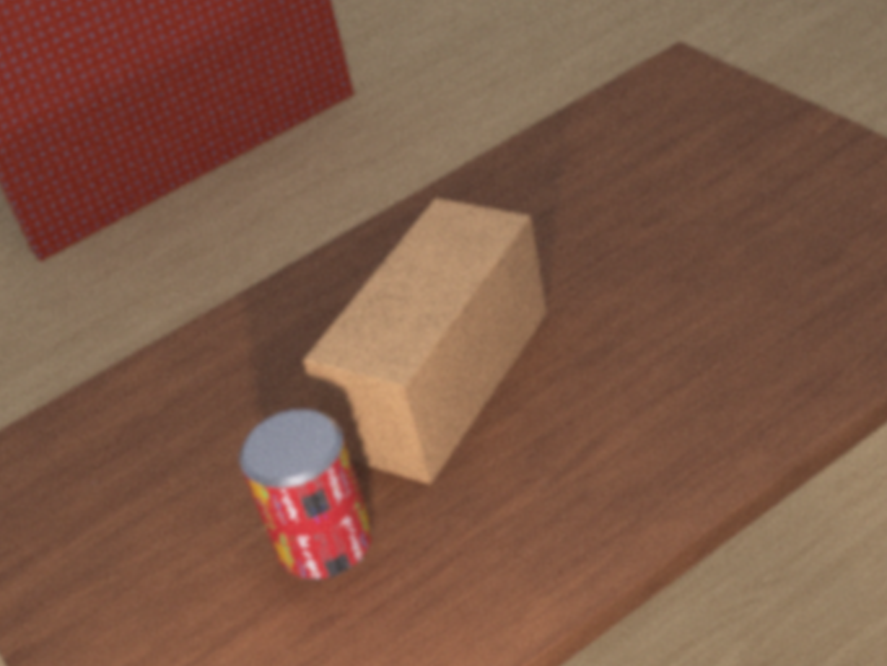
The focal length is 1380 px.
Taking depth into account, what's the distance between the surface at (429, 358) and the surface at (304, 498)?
Approximately 145 millimetres.
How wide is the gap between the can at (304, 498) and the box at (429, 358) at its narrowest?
Approximately 43 millimetres.
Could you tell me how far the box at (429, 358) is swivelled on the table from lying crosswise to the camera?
Approximately 61°.
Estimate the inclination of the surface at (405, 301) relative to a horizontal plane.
Approximately 0°.
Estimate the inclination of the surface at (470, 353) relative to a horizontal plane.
Approximately 90°.
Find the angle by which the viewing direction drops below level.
Approximately 41°.
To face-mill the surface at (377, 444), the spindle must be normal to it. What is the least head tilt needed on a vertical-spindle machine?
Approximately 90°.
